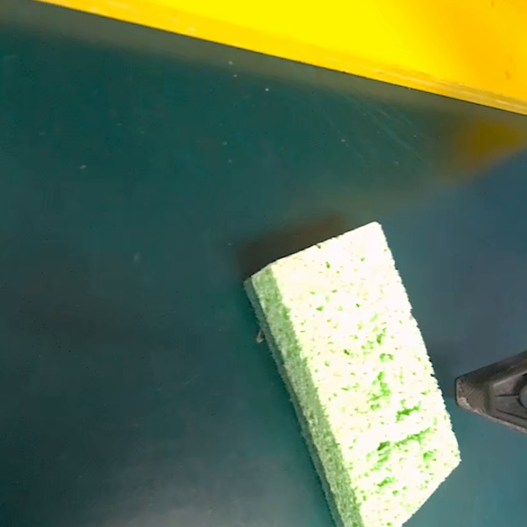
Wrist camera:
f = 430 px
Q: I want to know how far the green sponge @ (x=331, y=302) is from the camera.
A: Roughly 0.169 m.
